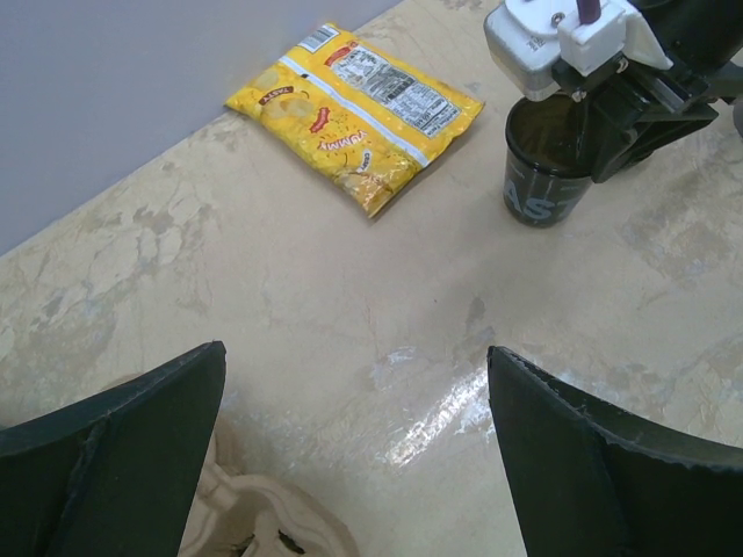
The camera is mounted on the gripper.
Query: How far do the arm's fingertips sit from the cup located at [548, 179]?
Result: Distance is 26.3 cm.
